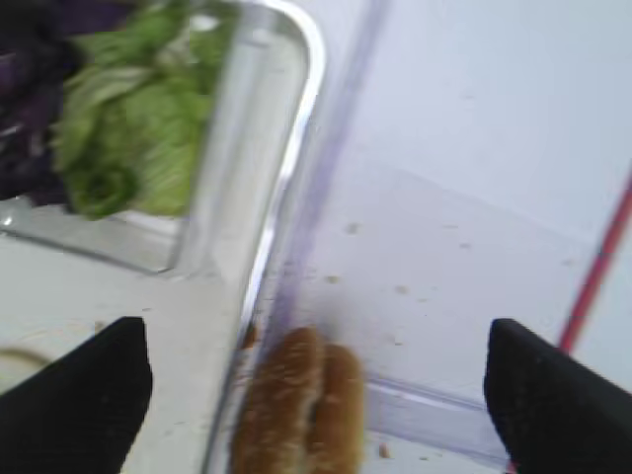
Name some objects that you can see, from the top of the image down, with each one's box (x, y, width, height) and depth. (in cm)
purple cabbage: [0, 0, 132, 205], 25.0 cm
green lettuce: [55, 0, 181, 219], 26.3 cm
white tray: [0, 0, 325, 474], 29.8 cm
clear plastic container: [0, 3, 272, 273], 28.9 cm
red stick: [558, 175, 74, 179], 27.9 cm
brown bread roll: [231, 328, 93, 146], 22.7 cm
brown bread roll: [306, 345, 58, 129], 21.8 cm

